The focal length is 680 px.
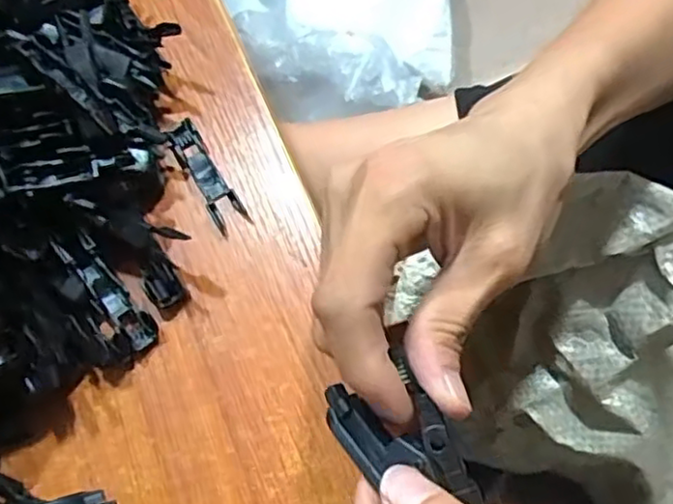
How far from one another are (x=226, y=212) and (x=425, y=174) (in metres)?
0.123

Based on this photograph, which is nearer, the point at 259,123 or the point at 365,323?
the point at 365,323

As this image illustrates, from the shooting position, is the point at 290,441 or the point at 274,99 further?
the point at 274,99

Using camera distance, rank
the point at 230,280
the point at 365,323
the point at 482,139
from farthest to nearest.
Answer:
the point at 230,280, the point at 482,139, the point at 365,323

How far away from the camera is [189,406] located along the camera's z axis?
26.4cm

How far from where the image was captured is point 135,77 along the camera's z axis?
29.2cm

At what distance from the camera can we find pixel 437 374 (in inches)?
7.59

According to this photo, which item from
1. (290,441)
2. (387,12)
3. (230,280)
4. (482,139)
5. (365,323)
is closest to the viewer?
(365,323)

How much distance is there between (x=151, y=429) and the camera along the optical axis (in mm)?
263

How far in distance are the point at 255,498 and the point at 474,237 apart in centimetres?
12.7

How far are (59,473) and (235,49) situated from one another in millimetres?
199

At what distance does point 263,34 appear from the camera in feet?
2.854

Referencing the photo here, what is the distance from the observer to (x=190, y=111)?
1.020ft

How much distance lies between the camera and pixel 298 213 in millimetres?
282

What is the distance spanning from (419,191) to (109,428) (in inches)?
6.32

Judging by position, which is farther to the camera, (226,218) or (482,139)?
(226,218)

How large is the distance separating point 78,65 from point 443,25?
2.327 feet

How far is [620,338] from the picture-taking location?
14.45 inches

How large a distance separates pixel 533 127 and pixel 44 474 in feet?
0.725

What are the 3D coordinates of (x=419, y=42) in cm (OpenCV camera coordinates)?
(10.9, -27.7, 89.8)

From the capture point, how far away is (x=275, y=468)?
9.78 inches

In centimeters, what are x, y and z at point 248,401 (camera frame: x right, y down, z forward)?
(-3.3, 5.7, 26.0)

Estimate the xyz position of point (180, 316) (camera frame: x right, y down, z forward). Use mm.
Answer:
(-63, 26, 276)
